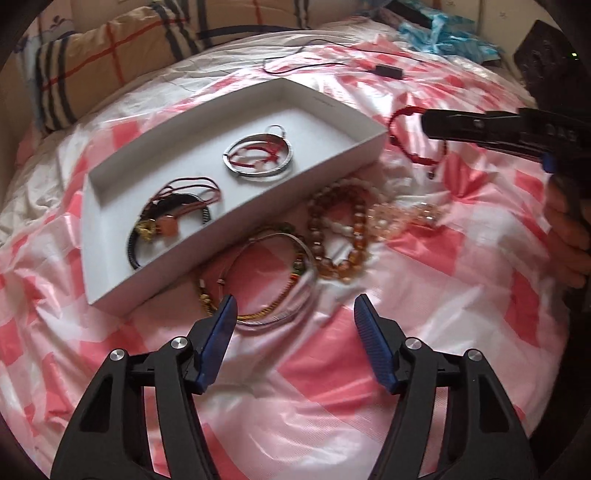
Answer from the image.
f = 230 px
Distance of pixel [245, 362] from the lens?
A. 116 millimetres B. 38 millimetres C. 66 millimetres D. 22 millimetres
A.
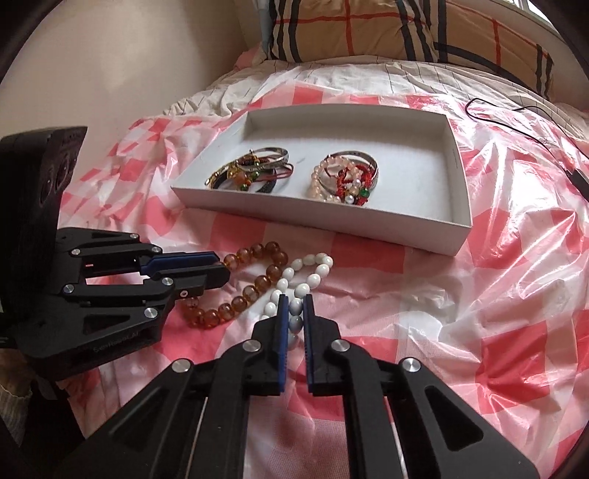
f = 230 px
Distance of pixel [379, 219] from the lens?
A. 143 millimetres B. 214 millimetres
A.
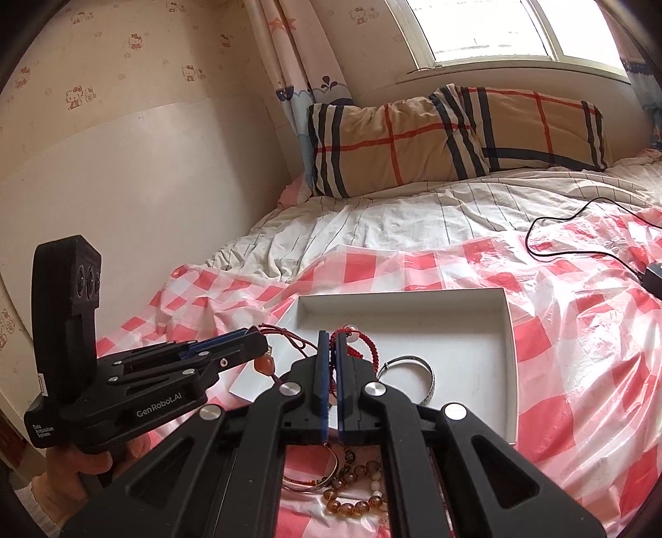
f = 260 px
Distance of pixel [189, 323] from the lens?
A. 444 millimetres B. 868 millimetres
A.
